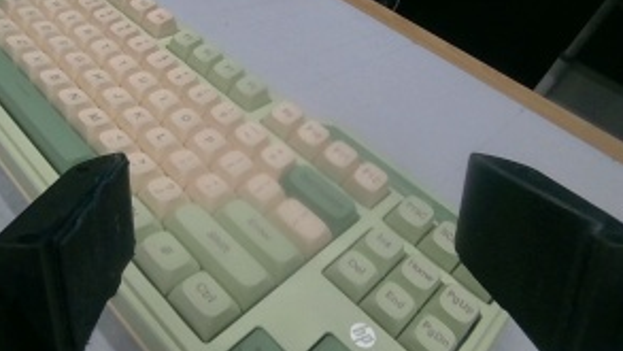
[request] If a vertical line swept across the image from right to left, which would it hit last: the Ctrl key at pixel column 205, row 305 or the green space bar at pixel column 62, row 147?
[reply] the green space bar
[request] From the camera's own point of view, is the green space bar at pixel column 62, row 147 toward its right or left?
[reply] left
